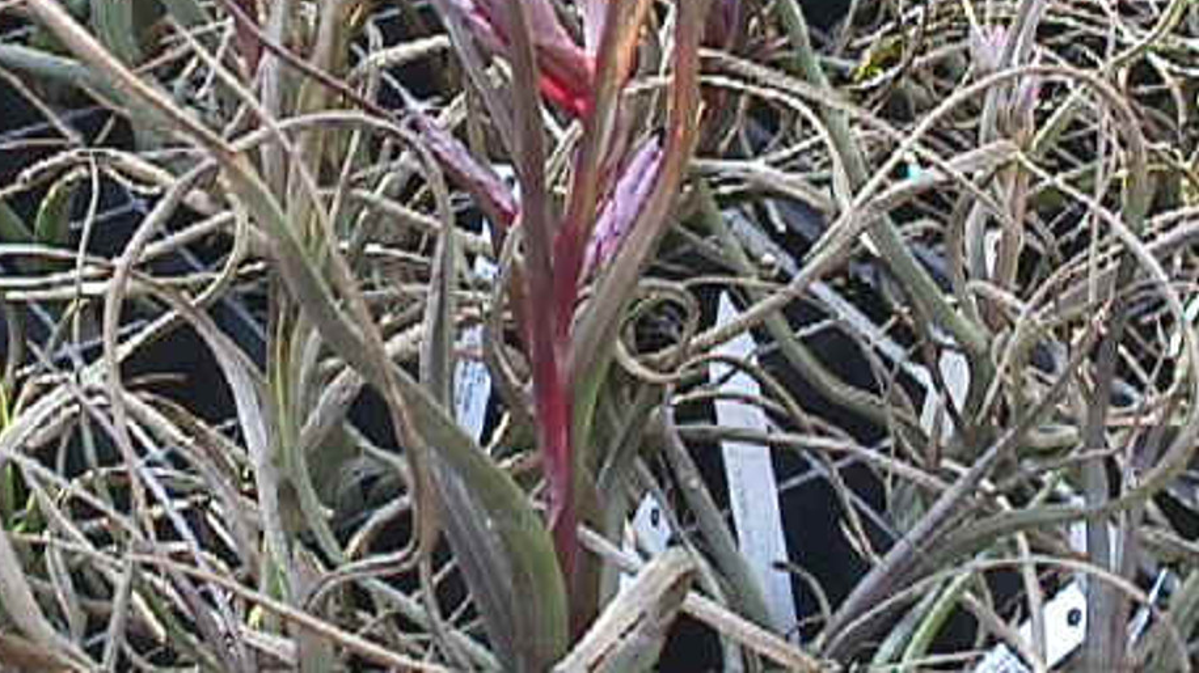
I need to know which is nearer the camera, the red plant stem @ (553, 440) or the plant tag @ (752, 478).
the red plant stem
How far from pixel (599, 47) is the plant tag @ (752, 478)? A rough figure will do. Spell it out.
eleven inches
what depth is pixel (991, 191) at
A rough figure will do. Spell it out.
forty-four inches
